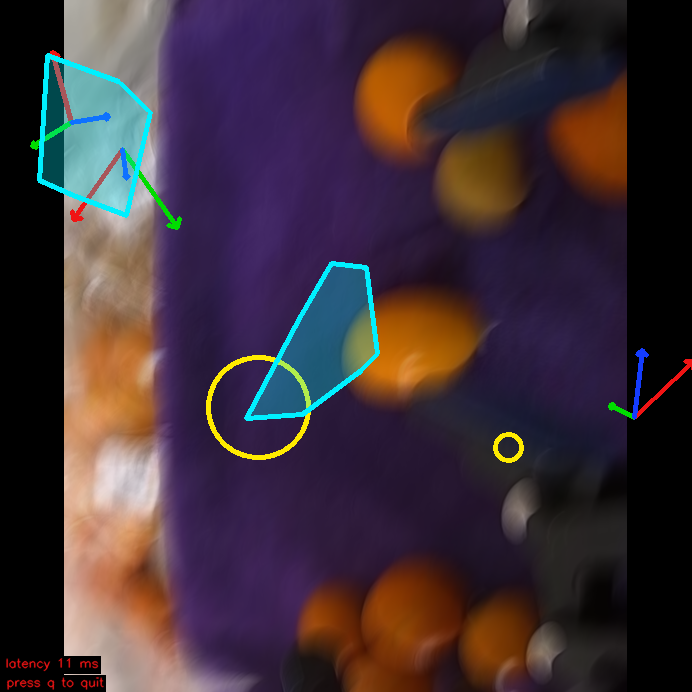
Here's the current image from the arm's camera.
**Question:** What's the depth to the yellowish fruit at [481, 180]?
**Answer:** 13.1 centimeters

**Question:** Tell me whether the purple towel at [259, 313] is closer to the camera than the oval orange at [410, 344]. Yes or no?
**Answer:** no

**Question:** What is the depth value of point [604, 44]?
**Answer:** 5.8 centimeters

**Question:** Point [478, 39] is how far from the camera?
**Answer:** 13.3 centimeters

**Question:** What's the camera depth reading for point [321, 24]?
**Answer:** 14.5 centimeters

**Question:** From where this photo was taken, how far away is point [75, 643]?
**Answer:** 30.8 centimeters

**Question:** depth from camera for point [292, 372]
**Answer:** 20.8 centimeters

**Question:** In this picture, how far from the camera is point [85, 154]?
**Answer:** 20.1 centimeters

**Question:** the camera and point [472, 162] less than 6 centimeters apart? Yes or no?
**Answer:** no

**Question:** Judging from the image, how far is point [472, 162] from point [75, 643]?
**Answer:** 41.7 centimeters

